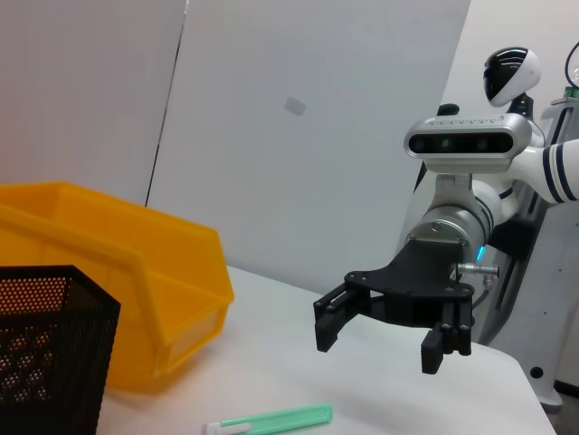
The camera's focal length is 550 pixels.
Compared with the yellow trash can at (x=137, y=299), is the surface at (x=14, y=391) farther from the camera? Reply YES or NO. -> NO.
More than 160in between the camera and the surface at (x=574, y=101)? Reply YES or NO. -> NO.
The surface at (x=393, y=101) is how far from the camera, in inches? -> Roughly 30.9in.
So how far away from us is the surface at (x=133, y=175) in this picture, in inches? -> 31.9in, roughly.
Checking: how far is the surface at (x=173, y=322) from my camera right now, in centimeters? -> Looks like 53.8cm.
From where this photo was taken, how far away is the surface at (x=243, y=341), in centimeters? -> Roughly 59.2cm.
